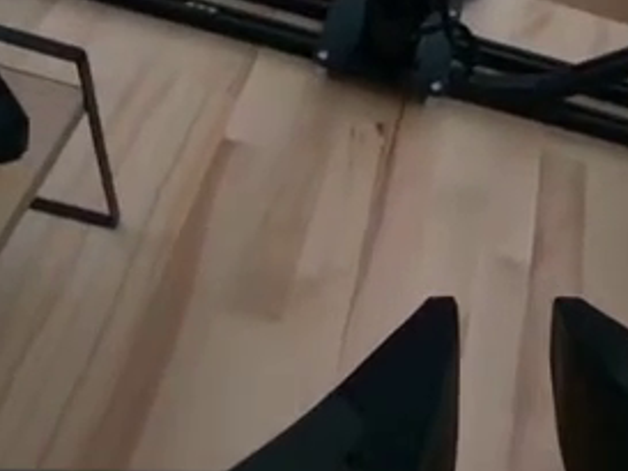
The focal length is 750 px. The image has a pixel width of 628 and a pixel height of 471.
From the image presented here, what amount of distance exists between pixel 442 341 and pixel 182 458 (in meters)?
0.450

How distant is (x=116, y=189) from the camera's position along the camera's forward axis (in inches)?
24.16

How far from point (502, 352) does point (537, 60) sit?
0.314 meters

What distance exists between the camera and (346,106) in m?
0.683

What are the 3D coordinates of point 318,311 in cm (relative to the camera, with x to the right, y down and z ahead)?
(0.6, 5.7, 57.0)

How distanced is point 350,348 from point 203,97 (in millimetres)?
264

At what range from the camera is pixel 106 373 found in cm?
53.4

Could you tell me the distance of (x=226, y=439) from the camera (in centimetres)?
51.5

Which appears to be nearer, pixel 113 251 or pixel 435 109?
pixel 113 251

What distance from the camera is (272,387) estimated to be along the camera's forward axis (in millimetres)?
537

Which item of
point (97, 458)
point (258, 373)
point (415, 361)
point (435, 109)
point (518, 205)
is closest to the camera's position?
point (415, 361)

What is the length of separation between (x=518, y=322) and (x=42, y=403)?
34.1cm

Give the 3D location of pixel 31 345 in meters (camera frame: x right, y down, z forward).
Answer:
(-0.185, 0.073, 0.541)

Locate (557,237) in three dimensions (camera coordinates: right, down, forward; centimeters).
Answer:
(21.3, 0.2, 62.6)

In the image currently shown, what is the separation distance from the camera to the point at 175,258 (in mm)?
585

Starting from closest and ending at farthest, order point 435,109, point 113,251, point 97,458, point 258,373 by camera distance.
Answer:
point 97,458, point 258,373, point 113,251, point 435,109

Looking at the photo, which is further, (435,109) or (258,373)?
(435,109)

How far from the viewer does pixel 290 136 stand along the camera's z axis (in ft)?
2.153

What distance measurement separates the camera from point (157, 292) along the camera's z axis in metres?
0.569

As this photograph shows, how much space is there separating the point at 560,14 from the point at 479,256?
34.3 centimetres

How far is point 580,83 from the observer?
0.645m

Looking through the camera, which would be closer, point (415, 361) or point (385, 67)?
point (415, 361)

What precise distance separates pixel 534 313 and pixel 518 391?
7.0 centimetres
